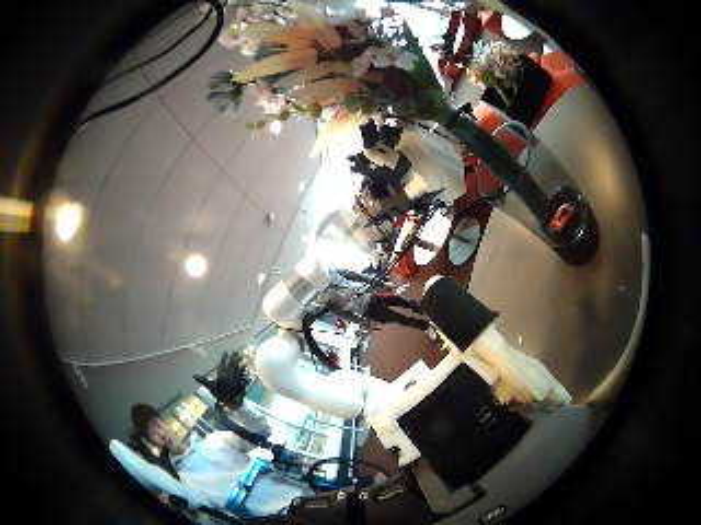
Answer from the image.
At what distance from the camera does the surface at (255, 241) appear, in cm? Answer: 268.6cm.
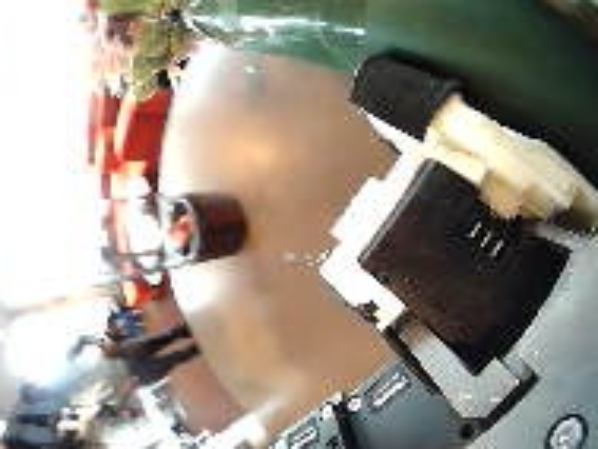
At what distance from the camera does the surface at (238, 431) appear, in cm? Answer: 43.0cm.
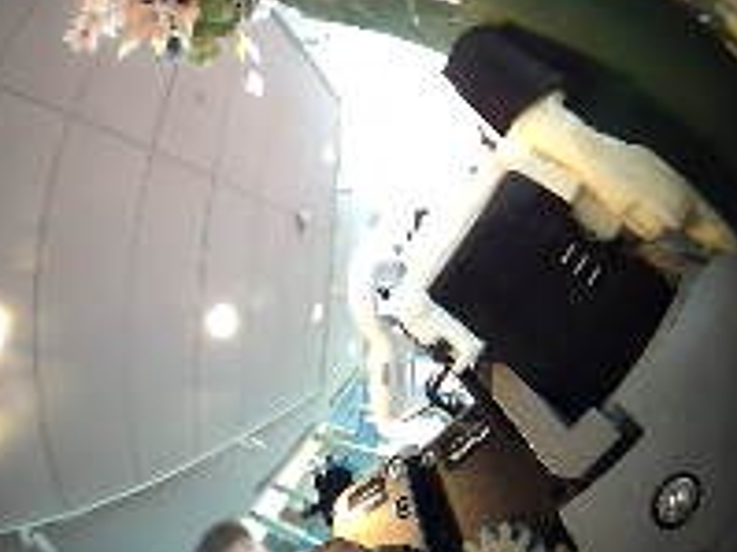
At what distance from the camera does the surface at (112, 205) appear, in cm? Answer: 121.7cm.
